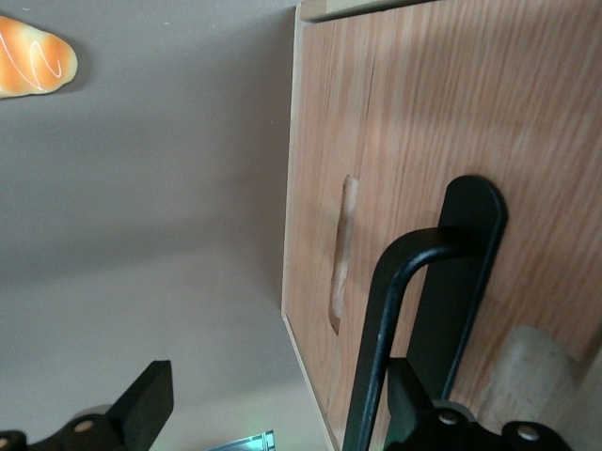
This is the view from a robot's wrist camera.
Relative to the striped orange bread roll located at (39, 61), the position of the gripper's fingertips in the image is lower.
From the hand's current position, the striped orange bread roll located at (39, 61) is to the left.
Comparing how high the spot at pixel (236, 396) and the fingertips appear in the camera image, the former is lower.
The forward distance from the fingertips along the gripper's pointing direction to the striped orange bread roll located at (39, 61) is 12.6 cm.
